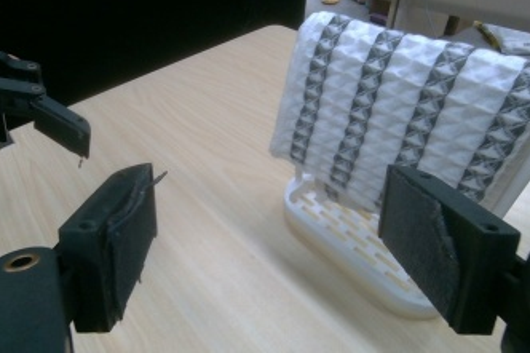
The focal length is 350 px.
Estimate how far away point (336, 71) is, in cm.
21.7
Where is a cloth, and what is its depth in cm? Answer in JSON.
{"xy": [419, 101], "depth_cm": 18.9}
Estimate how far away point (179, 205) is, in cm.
36.9
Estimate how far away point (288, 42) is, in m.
0.648
